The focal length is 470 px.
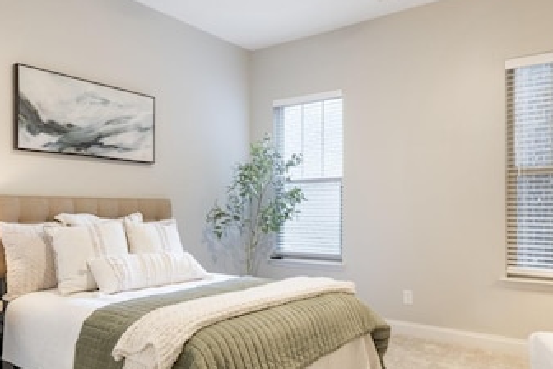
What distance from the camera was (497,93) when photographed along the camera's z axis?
3.67 meters

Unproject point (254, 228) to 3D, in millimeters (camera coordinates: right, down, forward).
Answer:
(-229, 467, 4965)

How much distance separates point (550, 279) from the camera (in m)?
3.38

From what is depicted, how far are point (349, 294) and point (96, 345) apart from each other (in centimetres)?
152

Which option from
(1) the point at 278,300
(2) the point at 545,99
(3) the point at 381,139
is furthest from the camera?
(3) the point at 381,139

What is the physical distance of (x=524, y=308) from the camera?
3.47 meters

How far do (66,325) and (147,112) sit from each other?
7.03 feet

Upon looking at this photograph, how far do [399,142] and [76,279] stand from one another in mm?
2787

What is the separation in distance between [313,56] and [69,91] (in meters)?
2.30

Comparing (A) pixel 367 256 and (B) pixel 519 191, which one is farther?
(A) pixel 367 256

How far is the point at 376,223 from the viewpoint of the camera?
425cm

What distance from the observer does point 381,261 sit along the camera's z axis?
4.20 metres

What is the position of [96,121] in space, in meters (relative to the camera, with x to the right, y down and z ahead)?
(-1.40, -0.49, 3.72)

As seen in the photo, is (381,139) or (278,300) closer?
(278,300)

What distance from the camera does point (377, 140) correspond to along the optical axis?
4.27 m

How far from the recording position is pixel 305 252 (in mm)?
4802

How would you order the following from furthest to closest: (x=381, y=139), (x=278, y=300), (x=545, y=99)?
1. (x=381, y=139)
2. (x=545, y=99)
3. (x=278, y=300)

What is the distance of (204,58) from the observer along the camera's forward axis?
4.69m

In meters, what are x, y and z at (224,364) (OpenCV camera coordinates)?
(-0.21, 0.75, 1.94)

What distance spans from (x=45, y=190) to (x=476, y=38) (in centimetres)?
349

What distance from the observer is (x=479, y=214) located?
3700 millimetres

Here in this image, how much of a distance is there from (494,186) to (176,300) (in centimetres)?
257

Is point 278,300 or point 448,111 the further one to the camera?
point 448,111
